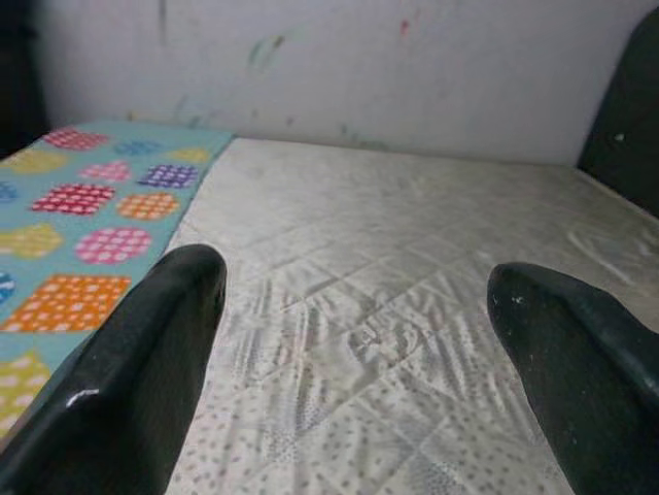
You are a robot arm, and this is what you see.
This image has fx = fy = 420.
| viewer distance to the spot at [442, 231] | 92.4 cm |
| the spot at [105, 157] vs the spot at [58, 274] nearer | the spot at [58, 274] |
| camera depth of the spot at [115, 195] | 89.7 cm |
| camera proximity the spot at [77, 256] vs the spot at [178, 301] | the spot at [178, 301] |
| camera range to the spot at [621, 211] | 115.6 cm |
